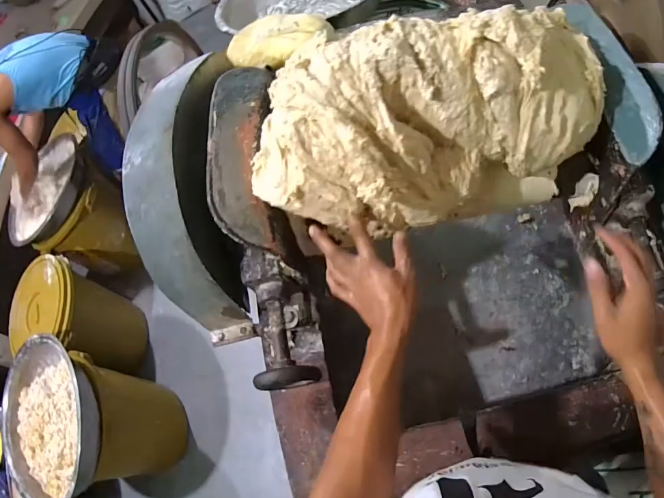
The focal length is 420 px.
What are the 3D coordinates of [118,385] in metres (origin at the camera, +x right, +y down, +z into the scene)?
(-0.761, 0.421, 1.260)

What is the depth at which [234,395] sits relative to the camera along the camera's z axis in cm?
153.7

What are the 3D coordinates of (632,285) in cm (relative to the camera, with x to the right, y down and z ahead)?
(29.4, 2.9, 33.7)

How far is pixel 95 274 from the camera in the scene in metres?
1.905

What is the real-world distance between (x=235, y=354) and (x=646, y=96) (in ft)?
4.992

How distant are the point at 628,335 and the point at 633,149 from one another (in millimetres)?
292

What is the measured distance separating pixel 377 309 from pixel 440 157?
0.208 metres

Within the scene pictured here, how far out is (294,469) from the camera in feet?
2.092

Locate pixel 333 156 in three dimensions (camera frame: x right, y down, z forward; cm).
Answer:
(-0.1, -10.5, 47.3)

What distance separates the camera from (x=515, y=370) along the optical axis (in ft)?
3.050

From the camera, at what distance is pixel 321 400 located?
0.678 metres

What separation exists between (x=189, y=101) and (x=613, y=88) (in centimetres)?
68.3

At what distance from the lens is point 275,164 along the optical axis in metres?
0.534

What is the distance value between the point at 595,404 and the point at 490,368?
1.298 feet

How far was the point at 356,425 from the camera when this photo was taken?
1.375ft

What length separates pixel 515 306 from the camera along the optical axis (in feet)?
3.189

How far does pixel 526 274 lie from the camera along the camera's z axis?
982mm
